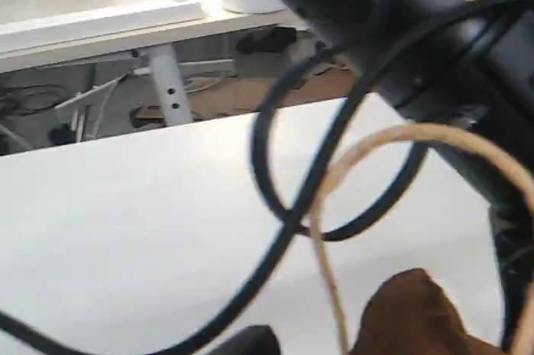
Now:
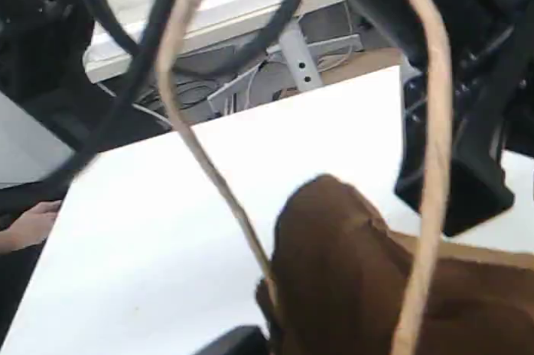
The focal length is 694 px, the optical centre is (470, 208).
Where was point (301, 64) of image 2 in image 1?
[170, 90]
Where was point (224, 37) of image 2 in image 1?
[89, 54]
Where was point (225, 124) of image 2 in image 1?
[83, 150]
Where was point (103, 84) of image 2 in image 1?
out of view
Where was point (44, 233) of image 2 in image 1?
out of view
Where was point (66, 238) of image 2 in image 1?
out of view
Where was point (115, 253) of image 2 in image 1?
out of view
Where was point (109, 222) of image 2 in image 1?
out of view
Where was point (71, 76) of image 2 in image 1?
out of view
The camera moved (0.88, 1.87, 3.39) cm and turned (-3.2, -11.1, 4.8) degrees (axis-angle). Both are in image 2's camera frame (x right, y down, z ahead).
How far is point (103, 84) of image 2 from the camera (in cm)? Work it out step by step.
In image 1: out of view, so can't triangulate
Estimated depth ≈ 130.6 cm
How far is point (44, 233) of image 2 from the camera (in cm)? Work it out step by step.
In image 1: out of view, so can't triangulate
Estimated depth ≈ 127.1 cm
